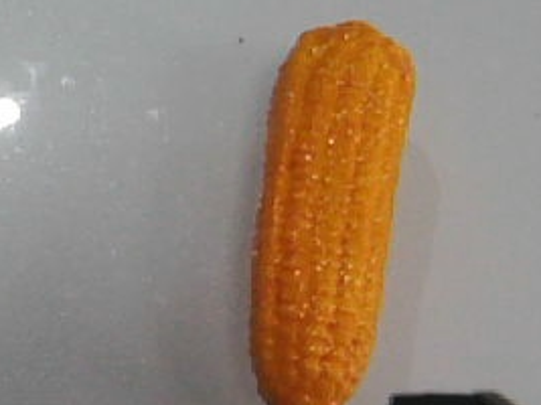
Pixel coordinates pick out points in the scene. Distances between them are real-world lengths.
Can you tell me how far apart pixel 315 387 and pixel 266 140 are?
0.10m

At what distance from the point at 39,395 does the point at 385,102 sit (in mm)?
146

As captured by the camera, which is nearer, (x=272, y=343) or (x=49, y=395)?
(x=272, y=343)

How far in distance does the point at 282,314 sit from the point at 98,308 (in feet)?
0.23

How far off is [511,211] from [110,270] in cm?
13.8

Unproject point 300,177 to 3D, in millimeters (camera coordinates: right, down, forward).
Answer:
(9, -8, 314)

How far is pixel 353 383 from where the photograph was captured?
0.981 feet

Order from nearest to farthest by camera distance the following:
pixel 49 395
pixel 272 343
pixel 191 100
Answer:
pixel 272 343
pixel 49 395
pixel 191 100

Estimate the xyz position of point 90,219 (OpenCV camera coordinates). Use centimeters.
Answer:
(-6.3, 0.6, 34.5)

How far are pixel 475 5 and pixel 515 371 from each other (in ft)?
0.46

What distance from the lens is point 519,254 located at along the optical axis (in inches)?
13.73

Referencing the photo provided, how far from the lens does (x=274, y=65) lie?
37.6 cm

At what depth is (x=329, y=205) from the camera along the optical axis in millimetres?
310

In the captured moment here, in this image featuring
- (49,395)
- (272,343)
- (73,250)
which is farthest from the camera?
(73,250)

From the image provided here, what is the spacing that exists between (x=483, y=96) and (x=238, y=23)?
93 mm

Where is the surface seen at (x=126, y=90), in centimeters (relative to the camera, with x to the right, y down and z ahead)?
(-5.3, -4.2, 36.9)

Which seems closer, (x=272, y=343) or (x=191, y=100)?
(x=272, y=343)

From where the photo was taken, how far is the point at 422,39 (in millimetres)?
384

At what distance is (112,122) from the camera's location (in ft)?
1.19

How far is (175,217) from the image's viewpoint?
0.35 meters

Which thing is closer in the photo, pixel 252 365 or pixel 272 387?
pixel 272 387

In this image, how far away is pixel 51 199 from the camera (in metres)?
0.35

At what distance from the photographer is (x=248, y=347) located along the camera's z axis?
0.33m
